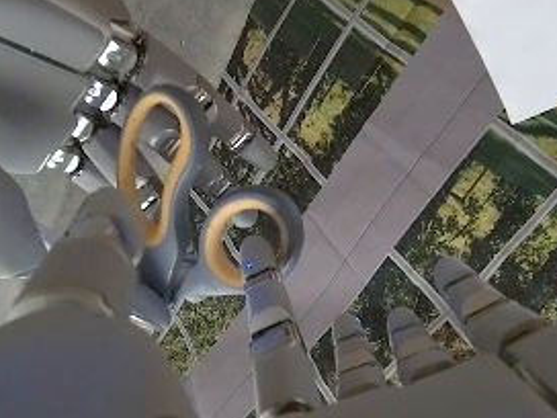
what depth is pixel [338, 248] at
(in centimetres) Approximately 69.1 centimeters
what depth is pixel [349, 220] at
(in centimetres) Approximately 68.8 centimeters
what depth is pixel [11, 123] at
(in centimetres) Approximately 19.8 centimeters
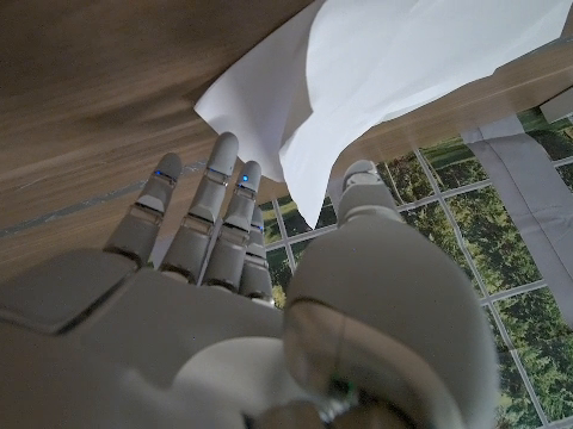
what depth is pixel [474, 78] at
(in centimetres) Approximately 31.2 centimeters
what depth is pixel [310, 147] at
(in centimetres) Approximately 21.5 centimeters
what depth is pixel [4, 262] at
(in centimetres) Approximately 31.1 centimeters
